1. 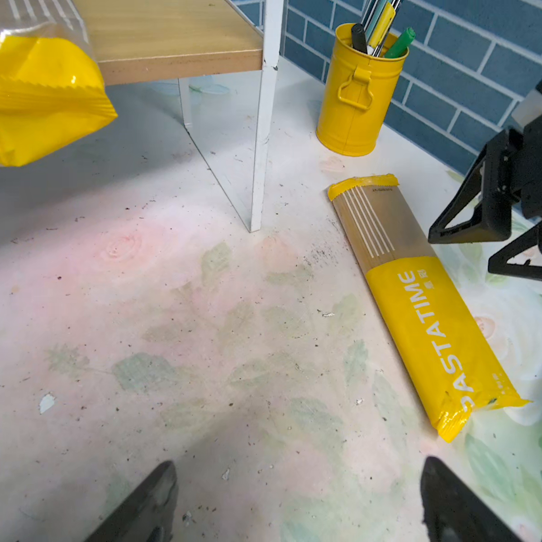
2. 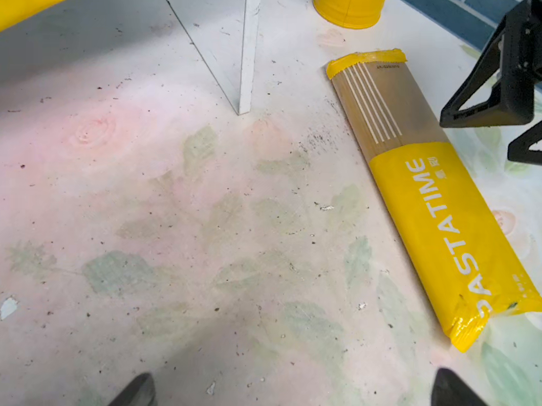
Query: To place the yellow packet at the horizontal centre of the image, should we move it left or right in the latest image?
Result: Left.
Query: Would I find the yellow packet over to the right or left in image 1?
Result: Right.
